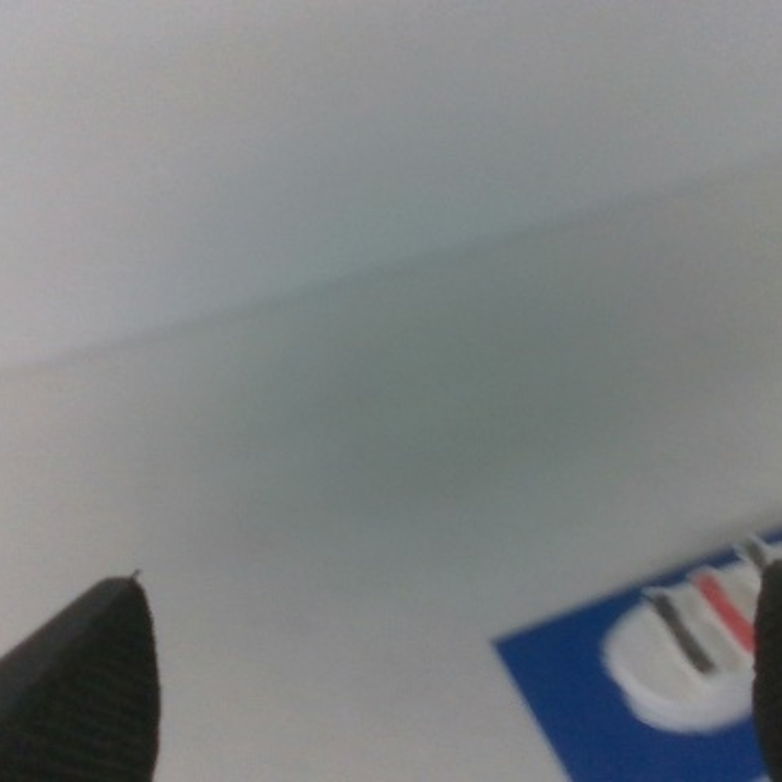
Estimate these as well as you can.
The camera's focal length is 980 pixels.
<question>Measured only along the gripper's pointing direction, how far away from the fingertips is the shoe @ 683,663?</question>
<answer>0.245 m</answer>
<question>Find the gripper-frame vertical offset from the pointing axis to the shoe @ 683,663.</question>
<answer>down by 0.192 m</answer>
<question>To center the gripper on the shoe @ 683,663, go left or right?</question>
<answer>right</answer>
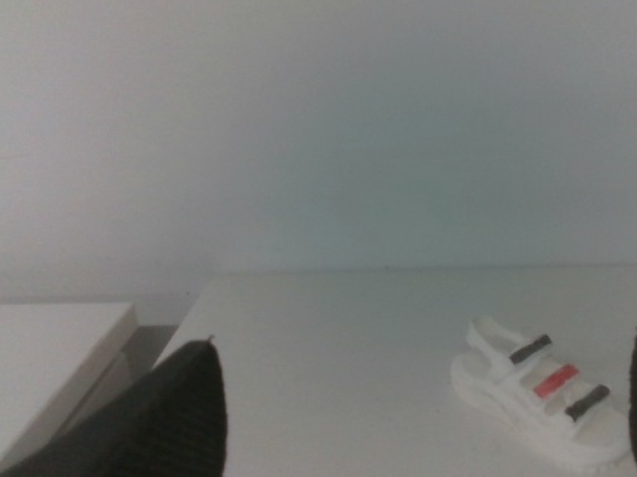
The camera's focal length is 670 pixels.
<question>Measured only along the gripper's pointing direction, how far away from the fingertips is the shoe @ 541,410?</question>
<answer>0.224 m</answer>
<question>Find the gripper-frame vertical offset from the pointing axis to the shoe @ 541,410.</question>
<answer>down by 0.185 m</answer>
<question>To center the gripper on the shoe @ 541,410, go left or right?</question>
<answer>right</answer>
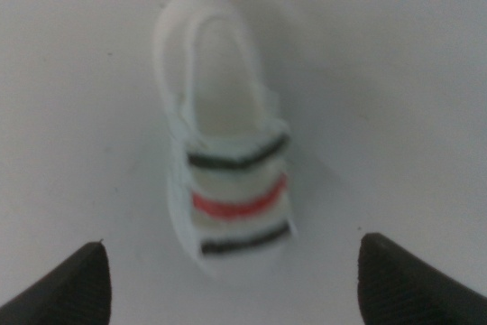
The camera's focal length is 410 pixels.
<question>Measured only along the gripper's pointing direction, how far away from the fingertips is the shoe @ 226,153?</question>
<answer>0.064 m</answer>
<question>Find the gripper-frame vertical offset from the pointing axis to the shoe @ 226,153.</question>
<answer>up by 0.010 m</answer>
